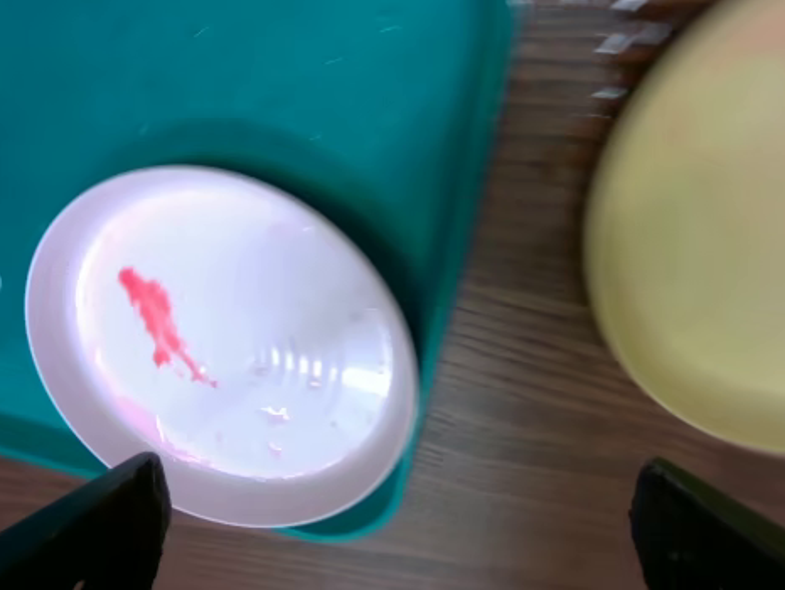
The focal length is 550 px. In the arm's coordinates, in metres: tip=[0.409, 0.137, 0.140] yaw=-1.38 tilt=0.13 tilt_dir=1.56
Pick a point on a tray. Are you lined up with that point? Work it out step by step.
Tray: pixel (319, 86)
Going straight down, the gripper lands at: (446, 231)
Gap right in the picture ≈ -0.052 m
Gap up in the picture ≈ 0.057 m
Picture right, in the arm's axes = (cos(yaw), sin(yaw)) = (cos(-1.38), sin(-1.38)) = (0.190, -0.982)
Picture up, in the arm's axes = (-sin(yaw), cos(yaw)) = (0.982, 0.190)
Move = gap right · picture right + gap up · picture up = -0.052 · (0.190, -0.982) + 0.057 · (0.982, 0.190) = (0.046, 0.062) m
New position = tip + move = (0.409, 0.137) + (0.046, 0.062) = (0.455, 0.199) m
Distance to move = √(0.046² + 0.062²) = 0.077 m
Lined up (within 0.02 m)? 0.077 ≥ 0.02, so no
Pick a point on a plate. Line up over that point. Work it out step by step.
Plate: pixel (221, 337)
Going straight down, the gripper lands at: (446, 231)
Gap right in the picture ≈ -0.105 m
Gap up in the picture ≈ -0.057 m
Picture right, in the arm's axes = (cos(yaw), sin(yaw)) = (cos(-1.38), sin(-1.38)) = (0.190, -0.982)
Picture up, in the arm's axes = (-sin(yaw), cos(yaw)) = (0.982, 0.190)
Move = gap right · picture right + gap up · picture up = -0.105 · (0.190, -0.982) + (-0.057) · (0.982, 0.190) = (-0.076, 0.092) m
New position = tip + move = (0.409, 0.137) + (-0.076, 0.092) = (0.333, 0.229) m
Distance to move = √((-0.076)² + 0.092²) = 0.119 m
Lined up before moving (within 0.02 m)? 0.119 ≥ 0.02, so no
